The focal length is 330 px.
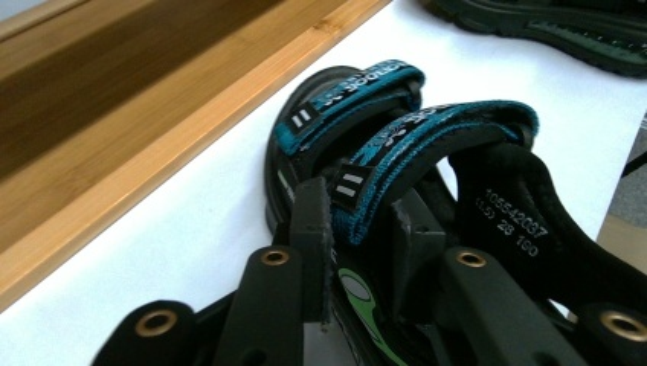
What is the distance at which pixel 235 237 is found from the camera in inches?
6.56

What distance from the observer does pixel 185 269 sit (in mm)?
158

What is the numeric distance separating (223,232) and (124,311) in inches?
2.16

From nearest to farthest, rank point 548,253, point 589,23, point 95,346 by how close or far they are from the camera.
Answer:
1. point 548,253
2. point 95,346
3. point 589,23

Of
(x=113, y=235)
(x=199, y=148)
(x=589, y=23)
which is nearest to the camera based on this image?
(x=113, y=235)

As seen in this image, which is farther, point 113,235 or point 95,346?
point 113,235

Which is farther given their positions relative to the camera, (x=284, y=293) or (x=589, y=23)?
(x=589, y=23)

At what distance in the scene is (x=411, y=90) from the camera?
5.33 inches

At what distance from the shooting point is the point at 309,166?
0.416ft

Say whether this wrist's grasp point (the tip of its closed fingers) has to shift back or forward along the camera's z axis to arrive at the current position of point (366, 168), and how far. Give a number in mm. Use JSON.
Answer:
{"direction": "back", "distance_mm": 28}

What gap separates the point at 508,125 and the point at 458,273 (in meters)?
0.052

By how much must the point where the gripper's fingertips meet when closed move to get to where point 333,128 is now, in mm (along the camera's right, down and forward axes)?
(-6, -29, 15)

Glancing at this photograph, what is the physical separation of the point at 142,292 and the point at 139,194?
2.05 inches

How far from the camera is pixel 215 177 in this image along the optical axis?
0.610ft

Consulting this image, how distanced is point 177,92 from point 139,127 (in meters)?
0.035

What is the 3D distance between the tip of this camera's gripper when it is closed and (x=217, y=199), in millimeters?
93

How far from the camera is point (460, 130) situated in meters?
0.085

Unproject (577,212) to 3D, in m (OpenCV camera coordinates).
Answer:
(0.130, 0.015, 0.168)

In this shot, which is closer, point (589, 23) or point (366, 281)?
point (366, 281)

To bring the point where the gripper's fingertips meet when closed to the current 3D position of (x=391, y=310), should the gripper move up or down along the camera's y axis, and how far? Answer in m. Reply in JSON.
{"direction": "down", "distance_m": 0.026}

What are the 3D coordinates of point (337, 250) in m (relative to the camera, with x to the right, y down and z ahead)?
(0.004, 0.018, 0.089)

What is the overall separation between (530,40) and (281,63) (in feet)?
0.606

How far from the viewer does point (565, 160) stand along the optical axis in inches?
7.30

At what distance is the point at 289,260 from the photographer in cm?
6.8

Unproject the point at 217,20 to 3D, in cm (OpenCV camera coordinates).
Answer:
(-8.4, -13.0, 26.2)

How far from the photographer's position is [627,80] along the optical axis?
0.714ft

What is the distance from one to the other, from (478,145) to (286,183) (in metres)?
0.076
